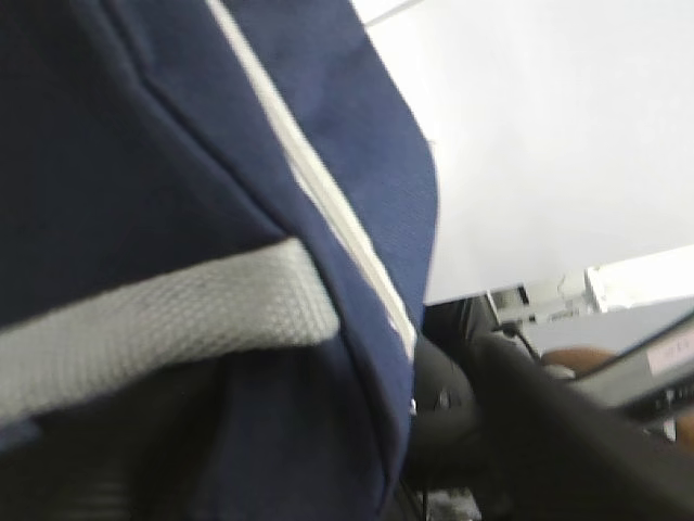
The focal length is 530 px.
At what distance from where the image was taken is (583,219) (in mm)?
679

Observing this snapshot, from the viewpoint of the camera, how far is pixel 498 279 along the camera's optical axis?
0.759 metres

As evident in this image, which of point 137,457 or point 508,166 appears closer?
point 137,457

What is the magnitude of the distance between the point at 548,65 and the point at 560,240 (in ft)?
0.751

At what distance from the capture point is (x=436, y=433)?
1.436ft

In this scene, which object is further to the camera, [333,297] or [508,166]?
[508,166]

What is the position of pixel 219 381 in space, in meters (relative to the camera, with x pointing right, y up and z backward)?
(-0.024, -0.026, -0.099)

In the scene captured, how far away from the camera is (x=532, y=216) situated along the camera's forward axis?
0.694 meters

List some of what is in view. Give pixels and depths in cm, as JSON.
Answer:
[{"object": "grey strap", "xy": [164, 315], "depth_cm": 9.6}]

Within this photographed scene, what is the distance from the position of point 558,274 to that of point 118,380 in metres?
0.717

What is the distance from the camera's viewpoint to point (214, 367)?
3.90 inches

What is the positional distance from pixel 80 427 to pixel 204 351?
0.023 metres

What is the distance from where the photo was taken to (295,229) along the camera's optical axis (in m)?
0.101

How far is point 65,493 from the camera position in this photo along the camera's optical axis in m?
0.058

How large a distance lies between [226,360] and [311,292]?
0.021 m

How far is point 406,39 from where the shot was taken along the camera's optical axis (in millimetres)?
612

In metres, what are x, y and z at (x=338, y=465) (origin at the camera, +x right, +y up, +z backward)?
(-0.002, -0.043, -0.105)

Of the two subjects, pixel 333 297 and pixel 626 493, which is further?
pixel 333 297
